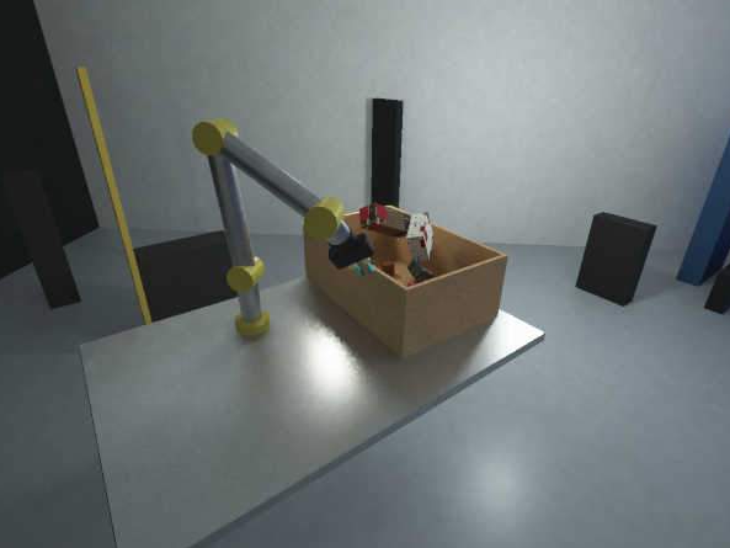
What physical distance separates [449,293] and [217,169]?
707 millimetres

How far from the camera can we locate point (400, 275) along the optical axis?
1.613 m

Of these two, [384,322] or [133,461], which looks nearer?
[133,461]

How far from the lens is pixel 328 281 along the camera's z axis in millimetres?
1445

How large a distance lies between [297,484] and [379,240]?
1079 millimetres

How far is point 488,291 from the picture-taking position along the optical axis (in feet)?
4.173

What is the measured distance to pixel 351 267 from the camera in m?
1.114

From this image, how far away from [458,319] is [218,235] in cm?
178.2

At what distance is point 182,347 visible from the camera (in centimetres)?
120.1

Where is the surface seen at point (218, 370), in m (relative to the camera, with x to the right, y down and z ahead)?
(-0.392, 0.257, 1.116)

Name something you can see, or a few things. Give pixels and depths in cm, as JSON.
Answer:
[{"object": "box", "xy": [384, 221], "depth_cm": 146.3}]

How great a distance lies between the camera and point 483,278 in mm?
1232

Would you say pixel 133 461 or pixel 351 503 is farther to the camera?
pixel 351 503

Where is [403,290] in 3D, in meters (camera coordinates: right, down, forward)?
(0.100, 0.041, 1.073)

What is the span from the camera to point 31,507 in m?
1.546

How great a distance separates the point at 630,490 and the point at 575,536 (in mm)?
342

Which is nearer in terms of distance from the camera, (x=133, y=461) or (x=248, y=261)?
(x=133, y=461)

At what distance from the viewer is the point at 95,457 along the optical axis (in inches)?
68.53
